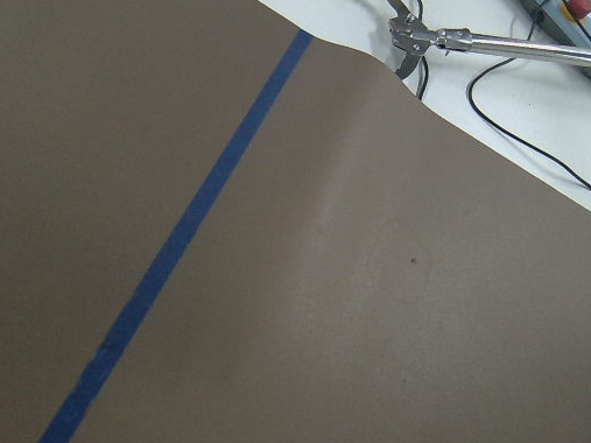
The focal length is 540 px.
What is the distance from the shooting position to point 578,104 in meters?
0.62

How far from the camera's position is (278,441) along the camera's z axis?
9.51 inches

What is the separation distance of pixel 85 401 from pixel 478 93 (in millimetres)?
488

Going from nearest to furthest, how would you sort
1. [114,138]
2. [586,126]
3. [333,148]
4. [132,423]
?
[132,423]
[114,138]
[333,148]
[586,126]

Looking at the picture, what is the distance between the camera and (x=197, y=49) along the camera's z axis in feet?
1.06

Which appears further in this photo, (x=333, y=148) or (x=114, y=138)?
(x=333, y=148)

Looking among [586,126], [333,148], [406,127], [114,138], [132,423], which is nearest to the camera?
[132,423]

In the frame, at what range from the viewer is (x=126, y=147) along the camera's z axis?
28.0cm

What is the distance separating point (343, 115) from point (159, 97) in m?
0.11

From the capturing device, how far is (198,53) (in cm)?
32.3

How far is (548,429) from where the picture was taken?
294 mm

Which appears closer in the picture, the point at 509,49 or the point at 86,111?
the point at 86,111

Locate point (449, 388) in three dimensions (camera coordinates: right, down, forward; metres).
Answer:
(0.082, 0.089, 0.283)

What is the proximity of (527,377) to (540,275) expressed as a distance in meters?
0.07

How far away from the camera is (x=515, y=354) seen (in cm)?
30.8

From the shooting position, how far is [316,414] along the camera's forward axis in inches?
9.96

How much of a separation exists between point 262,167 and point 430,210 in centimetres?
10.9

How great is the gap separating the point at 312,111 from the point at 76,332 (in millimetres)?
185

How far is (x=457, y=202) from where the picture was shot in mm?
345

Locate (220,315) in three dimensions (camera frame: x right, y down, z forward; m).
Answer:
(-0.036, 0.045, 0.258)

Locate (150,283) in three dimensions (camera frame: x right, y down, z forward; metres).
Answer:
(-0.067, 0.029, 0.253)

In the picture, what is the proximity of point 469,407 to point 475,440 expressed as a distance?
0.02 metres

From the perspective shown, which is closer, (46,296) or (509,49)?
(46,296)
